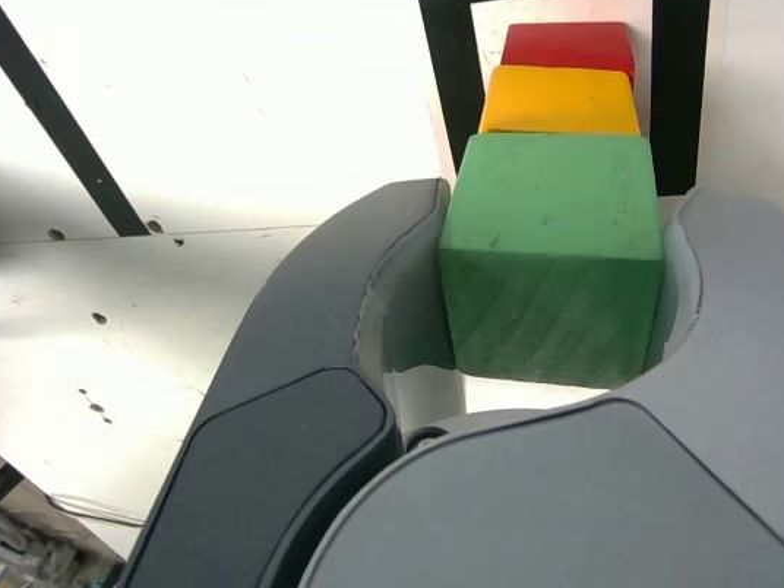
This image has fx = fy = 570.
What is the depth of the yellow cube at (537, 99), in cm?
15.2
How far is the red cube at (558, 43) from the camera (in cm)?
19.3
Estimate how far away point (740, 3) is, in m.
0.186
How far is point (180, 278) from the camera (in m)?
0.317
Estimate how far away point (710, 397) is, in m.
0.062
